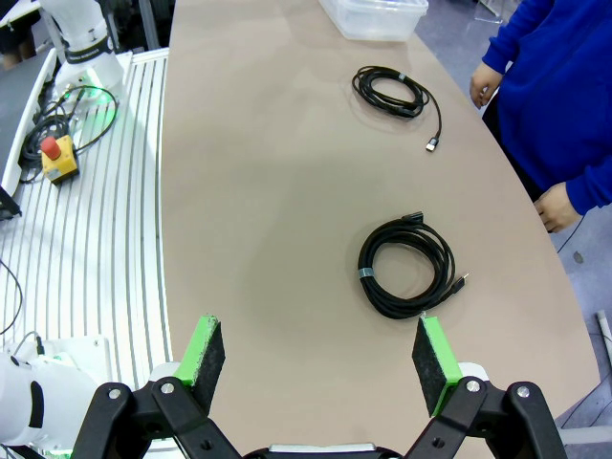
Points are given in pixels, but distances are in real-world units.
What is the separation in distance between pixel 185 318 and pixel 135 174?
40.8 cm

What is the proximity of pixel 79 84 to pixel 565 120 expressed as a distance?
112.5 centimetres

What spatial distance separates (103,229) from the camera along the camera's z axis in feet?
1.91

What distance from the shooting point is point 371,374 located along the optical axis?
0.37 m

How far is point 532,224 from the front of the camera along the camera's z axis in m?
0.50

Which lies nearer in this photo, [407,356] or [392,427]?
[392,427]

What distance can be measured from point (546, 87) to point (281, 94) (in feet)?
1.78

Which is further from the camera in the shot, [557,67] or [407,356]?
[557,67]

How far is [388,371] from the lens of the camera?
1.234 ft

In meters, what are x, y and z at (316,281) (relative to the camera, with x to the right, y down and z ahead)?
(0.011, 0.053, 0.421)

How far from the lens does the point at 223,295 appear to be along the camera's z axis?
0.40 m

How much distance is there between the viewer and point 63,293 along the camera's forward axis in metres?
0.52

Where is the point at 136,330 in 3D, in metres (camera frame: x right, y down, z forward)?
(-0.282, 0.151, 0.504)

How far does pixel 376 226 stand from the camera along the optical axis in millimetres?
465

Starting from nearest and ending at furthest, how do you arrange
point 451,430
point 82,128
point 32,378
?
point 451,430
point 32,378
point 82,128

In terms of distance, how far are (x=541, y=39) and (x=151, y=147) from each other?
2.884 feet

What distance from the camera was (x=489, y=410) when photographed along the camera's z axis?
84 mm

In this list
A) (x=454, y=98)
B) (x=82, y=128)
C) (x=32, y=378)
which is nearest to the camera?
(x=32, y=378)

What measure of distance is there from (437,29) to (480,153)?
9.189 feet

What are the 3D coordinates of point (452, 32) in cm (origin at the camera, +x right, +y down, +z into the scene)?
(134.5, -191.5, 259.3)

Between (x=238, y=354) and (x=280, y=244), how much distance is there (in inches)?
5.84

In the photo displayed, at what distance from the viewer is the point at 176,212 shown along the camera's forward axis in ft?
1.47

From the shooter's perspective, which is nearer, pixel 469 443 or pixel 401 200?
pixel 469 443
